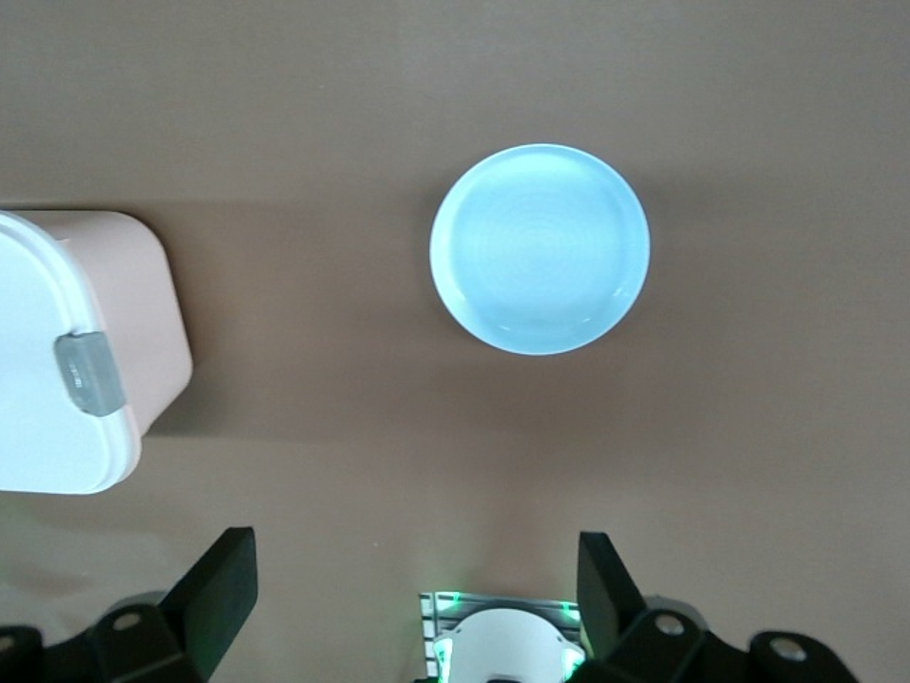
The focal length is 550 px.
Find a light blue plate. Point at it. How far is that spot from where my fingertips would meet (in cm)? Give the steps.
Where the fingertips would meet: pixel (422, 544), depth ≈ 16.4 cm
Light blue plate: pixel (542, 245), depth ≈ 48.1 cm
Ahead = object depth - fingertip depth = 48.1 - 16.4 = 31.7 cm
Right of the fingertips ≈ 8.4 cm
Down from the fingertips ≈ -14.6 cm
Straight-line distance = sqrt(ahead^2 + right^2 + down^2) = sqrt(31.7^2 + 8.4^2 + (-14.6)^2) = 35.9 cm
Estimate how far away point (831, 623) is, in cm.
62.3
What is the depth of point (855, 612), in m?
0.612
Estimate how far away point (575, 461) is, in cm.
57.3
